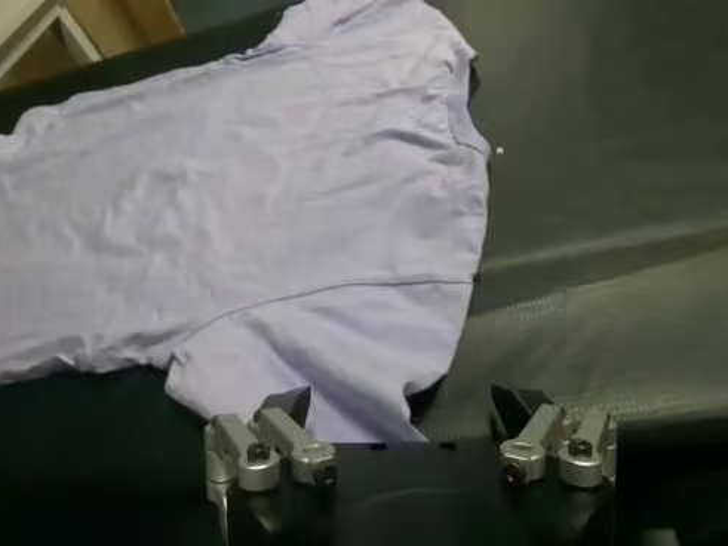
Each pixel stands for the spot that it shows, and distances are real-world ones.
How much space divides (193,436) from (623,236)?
27.3 cm

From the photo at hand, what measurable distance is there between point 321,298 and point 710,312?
0.210m

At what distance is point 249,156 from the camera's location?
43.3 cm

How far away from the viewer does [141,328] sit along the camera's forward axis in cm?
33.3

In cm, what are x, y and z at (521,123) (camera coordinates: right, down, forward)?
(11.9, -11.3, 36.7)

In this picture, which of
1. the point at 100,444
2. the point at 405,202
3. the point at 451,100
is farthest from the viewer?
the point at 451,100

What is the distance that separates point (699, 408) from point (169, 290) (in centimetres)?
32.6

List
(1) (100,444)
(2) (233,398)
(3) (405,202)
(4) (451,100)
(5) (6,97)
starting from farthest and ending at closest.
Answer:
(5) (6,97), (4) (451,100), (3) (405,202), (1) (100,444), (2) (233,398)

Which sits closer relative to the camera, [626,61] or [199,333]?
[199,333]

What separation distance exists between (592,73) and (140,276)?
0.384 m

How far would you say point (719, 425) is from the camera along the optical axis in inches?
8.18

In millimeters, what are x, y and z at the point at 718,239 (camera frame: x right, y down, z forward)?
(195, -18, 260)

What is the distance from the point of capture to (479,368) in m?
0.254

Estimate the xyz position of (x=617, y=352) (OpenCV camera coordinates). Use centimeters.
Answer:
(12.7, 4.0, 23.8)

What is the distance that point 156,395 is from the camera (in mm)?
301

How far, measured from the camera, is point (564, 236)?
293 mm

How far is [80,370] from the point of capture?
328 millimetres

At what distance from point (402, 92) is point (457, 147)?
9.4 cm

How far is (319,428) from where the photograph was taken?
25.9 centimetres

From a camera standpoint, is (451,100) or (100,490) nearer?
(100,490)

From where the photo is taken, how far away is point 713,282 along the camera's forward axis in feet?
0.809

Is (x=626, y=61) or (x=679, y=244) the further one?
(x=626, y=61)

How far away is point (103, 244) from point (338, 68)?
0.884 feet
